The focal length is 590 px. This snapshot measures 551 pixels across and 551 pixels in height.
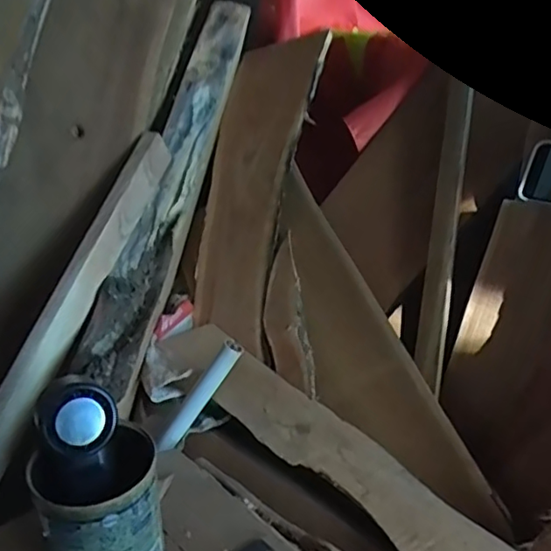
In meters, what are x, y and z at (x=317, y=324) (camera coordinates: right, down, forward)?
(0.058, 0.066, 0.801)

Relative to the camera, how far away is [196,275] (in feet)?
3.243

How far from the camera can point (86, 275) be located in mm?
710

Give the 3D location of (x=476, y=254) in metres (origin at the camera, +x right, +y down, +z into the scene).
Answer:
(0.257, -0.027, 0.757)

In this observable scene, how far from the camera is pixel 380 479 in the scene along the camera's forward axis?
24.36 inches

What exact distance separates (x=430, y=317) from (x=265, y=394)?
0.752 feet

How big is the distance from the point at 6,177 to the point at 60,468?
41.7 cm

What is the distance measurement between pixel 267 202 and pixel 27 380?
458 millimetres

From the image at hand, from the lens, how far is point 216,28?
0.995 metres

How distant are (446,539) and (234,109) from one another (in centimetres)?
82.1

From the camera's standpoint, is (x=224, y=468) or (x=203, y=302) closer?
(x=224, y=468)

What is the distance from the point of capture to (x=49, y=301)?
26.74 inches

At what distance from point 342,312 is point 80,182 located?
0.394 meters

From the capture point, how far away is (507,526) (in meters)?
0.571

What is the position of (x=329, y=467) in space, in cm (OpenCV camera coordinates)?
(5.8, 20.6, 63.3)

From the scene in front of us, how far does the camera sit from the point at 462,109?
831 mm

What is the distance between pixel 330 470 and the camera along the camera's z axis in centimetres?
63.0

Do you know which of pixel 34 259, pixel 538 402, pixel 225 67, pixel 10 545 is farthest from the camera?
pixel 225 67

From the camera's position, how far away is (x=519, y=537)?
559 millimetres

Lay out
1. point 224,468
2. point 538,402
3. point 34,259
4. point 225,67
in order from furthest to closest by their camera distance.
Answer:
point 225,67
point 34,259
point 224,468
point 538,402

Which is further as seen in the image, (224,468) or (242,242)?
(242,242)

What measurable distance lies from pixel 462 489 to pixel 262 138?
0.656m

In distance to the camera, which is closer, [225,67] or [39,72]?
[39,72]
